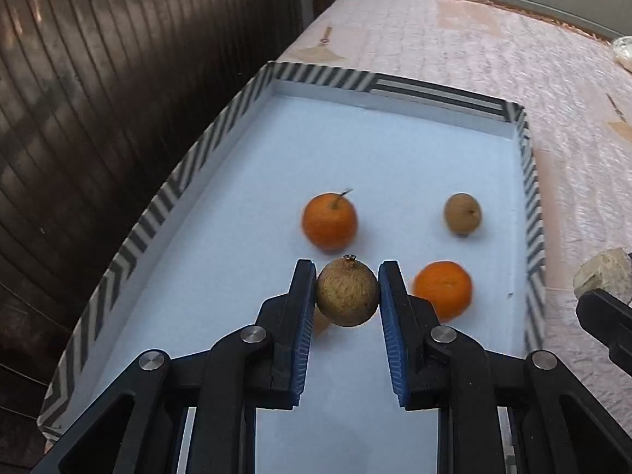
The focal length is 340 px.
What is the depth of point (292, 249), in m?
0.20
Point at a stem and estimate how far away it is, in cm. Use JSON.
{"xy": [337, 199], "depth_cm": 18.5}
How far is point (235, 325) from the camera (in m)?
0.17
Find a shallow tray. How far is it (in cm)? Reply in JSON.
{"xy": [218, 130], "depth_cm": 23.0}
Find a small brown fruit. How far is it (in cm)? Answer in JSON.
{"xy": [462, 214], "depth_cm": 19.1}
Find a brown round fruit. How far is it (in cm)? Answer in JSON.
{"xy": [347, 293], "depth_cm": 10.7}
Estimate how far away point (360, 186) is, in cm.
23.1
